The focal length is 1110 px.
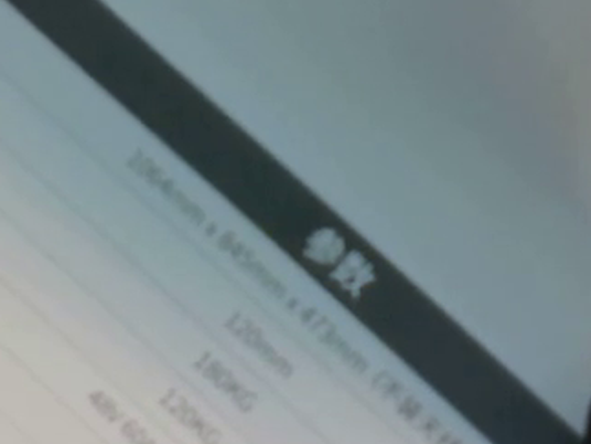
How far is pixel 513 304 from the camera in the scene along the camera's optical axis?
0.130 meters

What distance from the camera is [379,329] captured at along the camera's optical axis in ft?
0.431

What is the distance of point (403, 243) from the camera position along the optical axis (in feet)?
0.429

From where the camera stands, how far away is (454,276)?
0.131m

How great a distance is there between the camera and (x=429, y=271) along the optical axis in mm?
131

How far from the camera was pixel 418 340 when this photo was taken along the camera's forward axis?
13.1 cm

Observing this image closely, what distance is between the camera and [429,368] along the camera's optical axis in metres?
0.131

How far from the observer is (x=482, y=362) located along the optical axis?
131 mm

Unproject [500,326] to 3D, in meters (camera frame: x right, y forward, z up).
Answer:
(0.024, 0.131, -0.012)

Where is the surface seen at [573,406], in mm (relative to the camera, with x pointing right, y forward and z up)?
(32, 130, -21)

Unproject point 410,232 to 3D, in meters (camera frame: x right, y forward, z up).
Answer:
(0.013, 0.131, -0.001)

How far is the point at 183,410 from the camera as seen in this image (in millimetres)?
134
